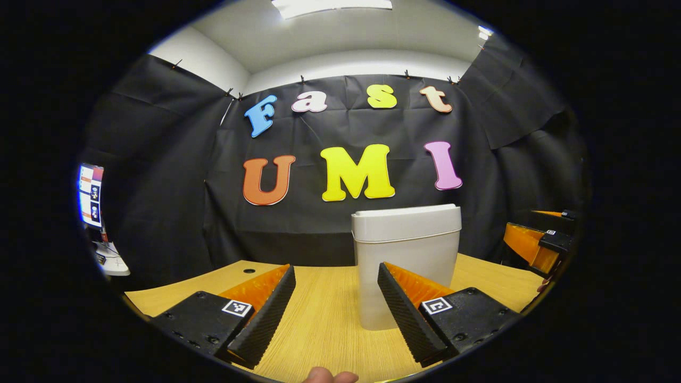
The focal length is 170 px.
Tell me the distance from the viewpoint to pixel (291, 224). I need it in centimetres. 73.5
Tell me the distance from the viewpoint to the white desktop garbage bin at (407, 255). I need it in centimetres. 20.6
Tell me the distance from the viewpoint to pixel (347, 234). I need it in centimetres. 70.9
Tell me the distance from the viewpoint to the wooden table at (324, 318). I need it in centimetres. 27.6
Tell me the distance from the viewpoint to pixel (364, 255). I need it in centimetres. 22.0
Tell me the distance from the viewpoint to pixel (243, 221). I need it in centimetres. 74.4
